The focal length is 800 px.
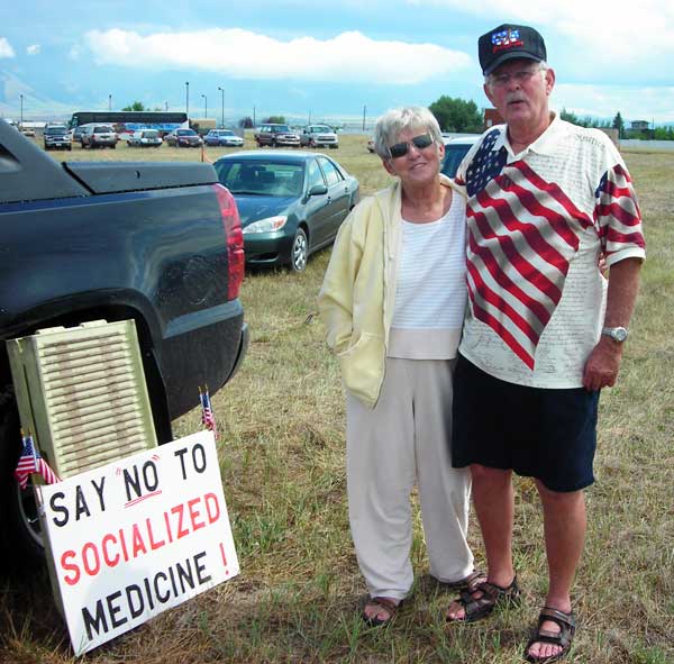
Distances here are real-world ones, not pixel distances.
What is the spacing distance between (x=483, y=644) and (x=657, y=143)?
219 ft

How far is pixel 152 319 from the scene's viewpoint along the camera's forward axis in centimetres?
269

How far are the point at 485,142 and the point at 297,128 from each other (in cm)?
6797

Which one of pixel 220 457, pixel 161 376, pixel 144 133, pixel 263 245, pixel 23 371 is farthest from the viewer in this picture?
pixel 144 133

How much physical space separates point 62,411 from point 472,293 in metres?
1.27

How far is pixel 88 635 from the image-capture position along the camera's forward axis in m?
2.40

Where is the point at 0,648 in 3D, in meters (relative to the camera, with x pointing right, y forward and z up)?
(-1.06, 2.53, -1.00)

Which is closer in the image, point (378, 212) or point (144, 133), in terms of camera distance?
point (378, 212)

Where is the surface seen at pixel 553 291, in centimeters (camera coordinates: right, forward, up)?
(62, 232, 12)

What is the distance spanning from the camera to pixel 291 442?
421cm

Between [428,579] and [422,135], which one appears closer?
[422,135]

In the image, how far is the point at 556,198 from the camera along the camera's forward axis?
89.8 inches

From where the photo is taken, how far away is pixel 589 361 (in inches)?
92.2

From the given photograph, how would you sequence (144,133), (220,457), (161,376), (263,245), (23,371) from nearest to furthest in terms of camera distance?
(23,371)
(161,376)
(220,457)
(263,245)
(144,133)

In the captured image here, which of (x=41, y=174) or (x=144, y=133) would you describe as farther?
(x=144, y=133)

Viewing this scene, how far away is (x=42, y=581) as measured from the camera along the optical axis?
9.52ft

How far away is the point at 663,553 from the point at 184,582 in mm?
1858

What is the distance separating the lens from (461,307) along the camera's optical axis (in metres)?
2.57

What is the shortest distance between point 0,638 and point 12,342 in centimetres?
102

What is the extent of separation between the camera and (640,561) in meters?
3.10

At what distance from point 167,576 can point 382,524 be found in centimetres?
74

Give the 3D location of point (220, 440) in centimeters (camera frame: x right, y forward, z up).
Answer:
(-61, 419, -57)

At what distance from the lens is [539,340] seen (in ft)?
7.73
